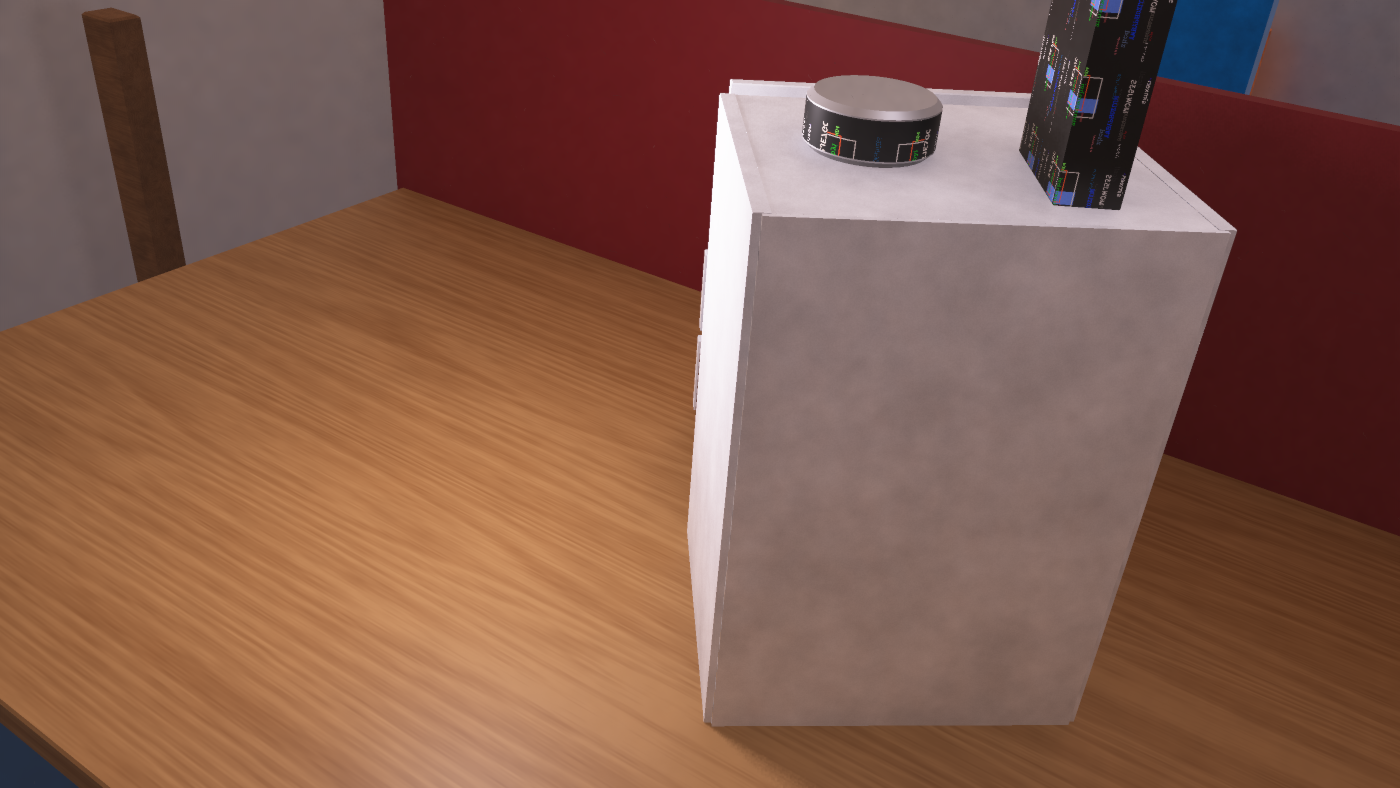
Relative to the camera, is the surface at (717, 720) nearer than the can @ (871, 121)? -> No.
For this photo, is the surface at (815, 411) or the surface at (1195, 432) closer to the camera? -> surface at (815, 411)
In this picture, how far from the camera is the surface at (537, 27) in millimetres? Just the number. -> 1398
